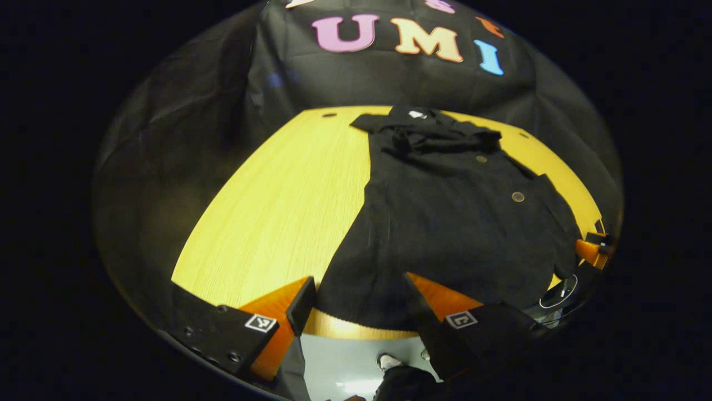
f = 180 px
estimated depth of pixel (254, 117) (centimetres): 67.3
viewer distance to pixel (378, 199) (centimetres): 21.0
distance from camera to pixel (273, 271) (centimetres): 14.6
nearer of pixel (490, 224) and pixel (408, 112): pixel (490, 224)
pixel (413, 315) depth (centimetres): 9.8
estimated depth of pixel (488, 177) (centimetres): 21.5
